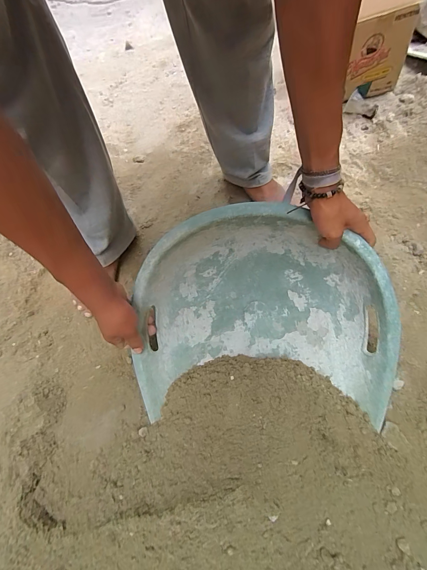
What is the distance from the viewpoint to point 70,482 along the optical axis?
455 mm

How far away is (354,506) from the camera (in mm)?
415

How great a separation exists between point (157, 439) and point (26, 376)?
30.1 cm

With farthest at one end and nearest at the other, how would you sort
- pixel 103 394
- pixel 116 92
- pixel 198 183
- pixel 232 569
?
pixel 116 92, pixel 198 183, pixel 103 394, pixel 232 569

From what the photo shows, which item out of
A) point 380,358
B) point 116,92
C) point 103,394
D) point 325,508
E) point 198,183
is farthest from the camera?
point 116,92

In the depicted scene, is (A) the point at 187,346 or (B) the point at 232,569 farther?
(A) the point at 187,346

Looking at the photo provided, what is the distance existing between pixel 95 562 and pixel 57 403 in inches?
9.55

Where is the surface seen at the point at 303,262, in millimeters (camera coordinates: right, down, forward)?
(174, -43, 559)

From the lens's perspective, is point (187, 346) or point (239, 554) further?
point (187, 346)

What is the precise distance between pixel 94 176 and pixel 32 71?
0.168 meters

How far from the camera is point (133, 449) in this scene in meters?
0.467

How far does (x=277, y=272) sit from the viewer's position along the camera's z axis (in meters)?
0.588

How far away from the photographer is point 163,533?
36.3cm

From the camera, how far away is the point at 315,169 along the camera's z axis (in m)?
0.372

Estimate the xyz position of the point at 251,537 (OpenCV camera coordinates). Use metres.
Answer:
(0.049, 0.322, 0.370)

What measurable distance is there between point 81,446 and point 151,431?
0.129m

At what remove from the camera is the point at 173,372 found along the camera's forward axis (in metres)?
0.533

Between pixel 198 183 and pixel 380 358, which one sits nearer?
pixel 380 358

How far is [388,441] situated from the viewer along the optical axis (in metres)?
0.463

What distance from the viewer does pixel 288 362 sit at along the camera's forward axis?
0.514m

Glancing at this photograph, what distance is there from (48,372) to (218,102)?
0.618 m

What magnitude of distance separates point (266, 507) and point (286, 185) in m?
0.691

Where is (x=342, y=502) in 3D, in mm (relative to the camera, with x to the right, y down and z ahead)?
(184, 310, 414)
